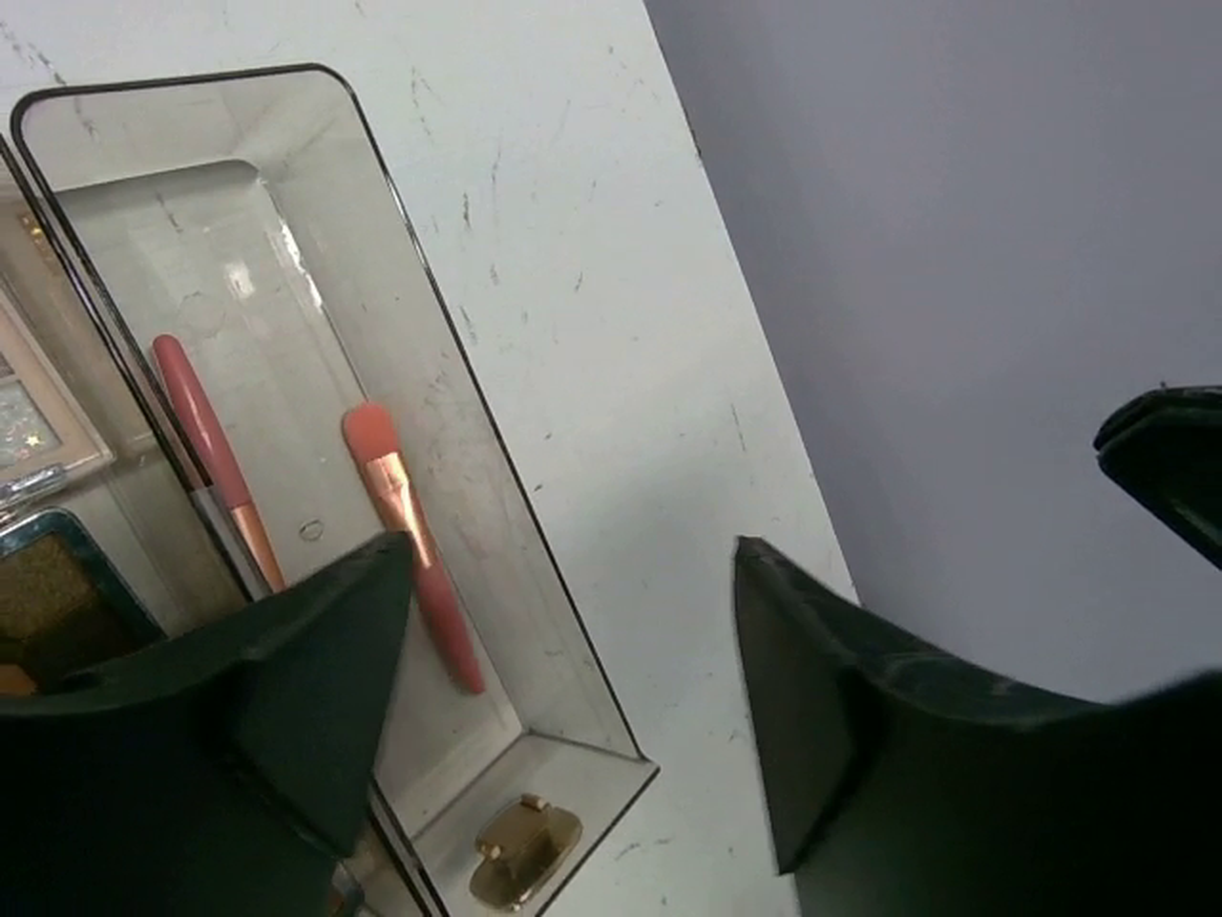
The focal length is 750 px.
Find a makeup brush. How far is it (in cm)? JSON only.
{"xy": [371, 438], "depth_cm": 24.5}
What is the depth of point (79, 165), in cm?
18.2
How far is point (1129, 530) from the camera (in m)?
0.41
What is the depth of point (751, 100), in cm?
41.1
